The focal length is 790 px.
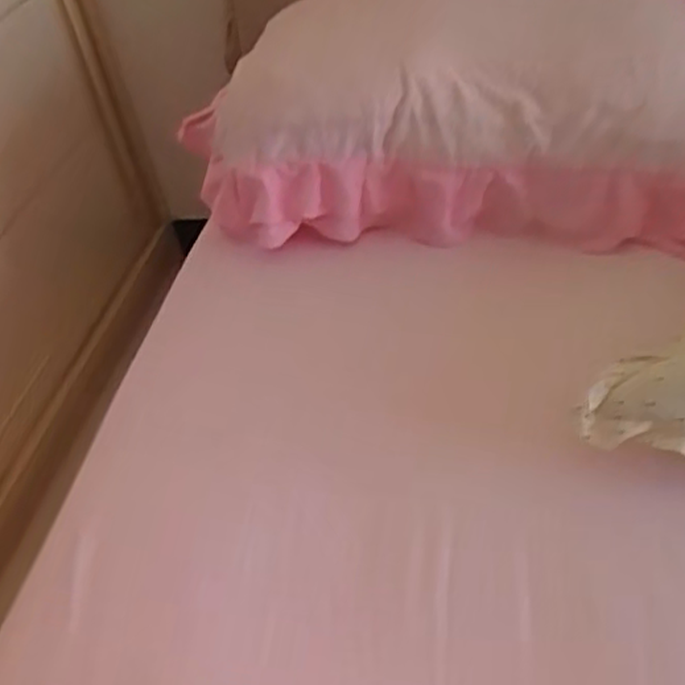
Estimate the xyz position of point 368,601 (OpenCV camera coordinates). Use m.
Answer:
(0.023, 0.230, 0.697)

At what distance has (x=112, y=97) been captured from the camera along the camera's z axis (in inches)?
59.28

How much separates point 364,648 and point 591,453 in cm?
26.0

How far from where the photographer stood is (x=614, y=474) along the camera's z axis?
0.656 m

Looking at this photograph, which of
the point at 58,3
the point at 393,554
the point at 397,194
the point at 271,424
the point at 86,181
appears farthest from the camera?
the point at 86,181

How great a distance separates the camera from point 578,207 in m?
0.888

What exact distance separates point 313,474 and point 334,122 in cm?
41.5

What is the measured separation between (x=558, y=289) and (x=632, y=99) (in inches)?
8.73

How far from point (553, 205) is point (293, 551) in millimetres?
485

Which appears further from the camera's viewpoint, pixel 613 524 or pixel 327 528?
pixel 327 528

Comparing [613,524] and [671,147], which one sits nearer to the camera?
[613,524]

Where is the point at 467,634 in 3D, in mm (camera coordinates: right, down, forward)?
(107, 249, 666)

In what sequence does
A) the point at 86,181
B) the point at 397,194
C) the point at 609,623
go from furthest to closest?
the point at 86,181 > the point at 397,194 > the point at 609,623

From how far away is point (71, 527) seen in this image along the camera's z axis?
2.467 feet

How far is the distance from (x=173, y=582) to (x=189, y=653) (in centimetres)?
6.5

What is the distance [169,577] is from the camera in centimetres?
72.2

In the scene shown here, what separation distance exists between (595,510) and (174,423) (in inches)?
15.91

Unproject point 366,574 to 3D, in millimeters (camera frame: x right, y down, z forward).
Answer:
(21, 208, 703)

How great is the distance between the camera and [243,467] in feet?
2.483

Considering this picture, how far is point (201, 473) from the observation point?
0.763 meters

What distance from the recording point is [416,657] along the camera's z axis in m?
0.674

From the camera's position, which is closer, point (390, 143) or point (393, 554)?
point (393, 554)

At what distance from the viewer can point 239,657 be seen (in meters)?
0.688
